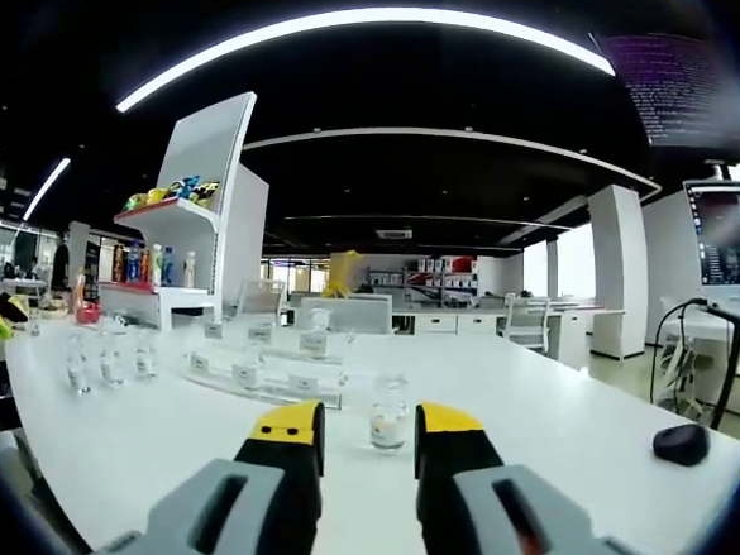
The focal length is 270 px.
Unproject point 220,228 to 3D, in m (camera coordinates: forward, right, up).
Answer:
(1.167, -0.747, 0.246)

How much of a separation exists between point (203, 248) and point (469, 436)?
138.5 centimetres

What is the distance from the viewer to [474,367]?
62.9 centimetres

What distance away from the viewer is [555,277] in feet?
14.705

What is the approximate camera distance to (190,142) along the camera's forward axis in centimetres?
124.9

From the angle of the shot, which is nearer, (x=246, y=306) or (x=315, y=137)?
(x=246, y=306)

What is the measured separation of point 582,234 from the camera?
3734mm

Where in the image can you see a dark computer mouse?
[682, 444]

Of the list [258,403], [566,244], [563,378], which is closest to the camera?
[258,403]

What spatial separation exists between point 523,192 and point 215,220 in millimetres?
4423

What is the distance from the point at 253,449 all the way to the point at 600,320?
14.601ft

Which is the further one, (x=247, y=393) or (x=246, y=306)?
(x=246, y=306)

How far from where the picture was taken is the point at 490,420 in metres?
0.330

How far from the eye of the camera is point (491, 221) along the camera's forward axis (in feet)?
16.881

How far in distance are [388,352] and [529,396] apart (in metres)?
0.498

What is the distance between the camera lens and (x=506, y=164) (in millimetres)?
3124

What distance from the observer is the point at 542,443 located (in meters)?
0.237

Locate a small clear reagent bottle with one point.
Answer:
(387, 419)

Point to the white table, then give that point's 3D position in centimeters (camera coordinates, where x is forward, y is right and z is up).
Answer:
(552, 416), at (29.9, 28.2, -21.7)

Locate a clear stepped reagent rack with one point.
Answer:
(273, 358)

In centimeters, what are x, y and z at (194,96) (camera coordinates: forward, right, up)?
(186.3, -187.6, 191.8)
